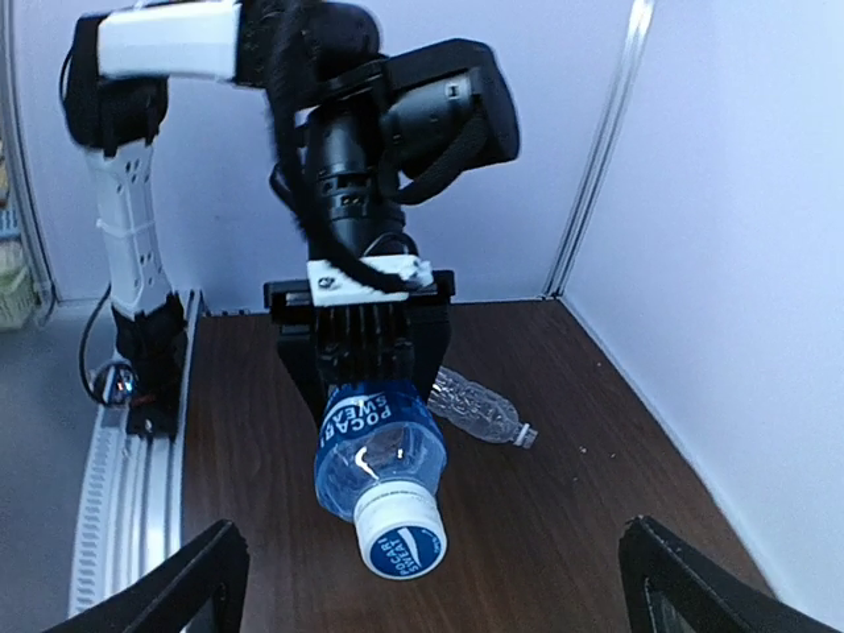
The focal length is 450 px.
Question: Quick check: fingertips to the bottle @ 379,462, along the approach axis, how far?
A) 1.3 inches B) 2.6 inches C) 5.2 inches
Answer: B

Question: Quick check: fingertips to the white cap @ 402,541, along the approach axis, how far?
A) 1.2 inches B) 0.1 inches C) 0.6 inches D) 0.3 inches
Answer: A

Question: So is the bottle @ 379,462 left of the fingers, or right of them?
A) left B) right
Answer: A

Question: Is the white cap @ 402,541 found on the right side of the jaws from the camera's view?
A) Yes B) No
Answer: B

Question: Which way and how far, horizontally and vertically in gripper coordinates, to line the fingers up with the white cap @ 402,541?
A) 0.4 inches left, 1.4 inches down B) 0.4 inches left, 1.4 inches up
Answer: A

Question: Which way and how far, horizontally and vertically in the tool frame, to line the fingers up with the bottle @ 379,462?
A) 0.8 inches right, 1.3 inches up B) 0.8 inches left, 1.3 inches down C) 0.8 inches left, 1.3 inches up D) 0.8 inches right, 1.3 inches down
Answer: B

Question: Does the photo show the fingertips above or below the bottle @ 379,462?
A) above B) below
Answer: B

